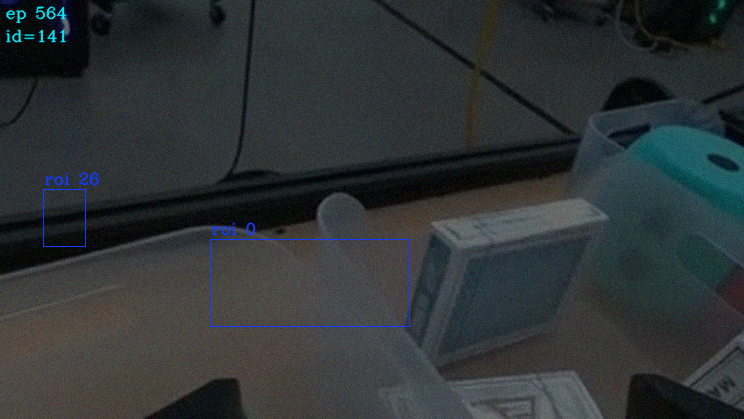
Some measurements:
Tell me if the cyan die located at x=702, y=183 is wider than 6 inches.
No
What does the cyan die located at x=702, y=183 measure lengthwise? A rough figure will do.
4 inches
